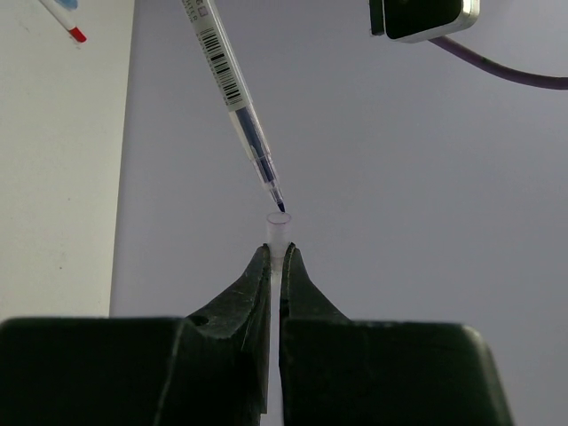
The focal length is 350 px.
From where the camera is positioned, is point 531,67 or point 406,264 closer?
point 406,264

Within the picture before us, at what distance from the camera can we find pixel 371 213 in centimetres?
64.9

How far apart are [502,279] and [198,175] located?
23.29 inches

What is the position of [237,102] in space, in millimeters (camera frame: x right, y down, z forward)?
(-18, -37, 118)

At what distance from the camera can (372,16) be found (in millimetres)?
194

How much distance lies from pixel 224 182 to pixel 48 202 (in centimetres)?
28.8

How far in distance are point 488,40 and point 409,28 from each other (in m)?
0.662

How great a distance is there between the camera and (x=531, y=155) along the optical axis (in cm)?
65.5

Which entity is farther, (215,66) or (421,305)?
(421,305)

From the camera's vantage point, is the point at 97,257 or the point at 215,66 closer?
the point at 215,66

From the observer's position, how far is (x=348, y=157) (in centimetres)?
67.1

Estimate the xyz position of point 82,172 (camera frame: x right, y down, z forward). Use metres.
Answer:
(-0.330, -0.061, 0.547)

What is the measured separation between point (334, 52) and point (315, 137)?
18.8 cm

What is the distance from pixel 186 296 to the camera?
0.631m

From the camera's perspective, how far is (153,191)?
66.4 cm

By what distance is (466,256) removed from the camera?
629 millimetres

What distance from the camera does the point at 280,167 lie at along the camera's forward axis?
670 millimetres

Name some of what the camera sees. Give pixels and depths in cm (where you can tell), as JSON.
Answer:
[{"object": "thin pen", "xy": [238, 98], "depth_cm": 11.7}, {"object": "clear cap", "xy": [279, 226]}]
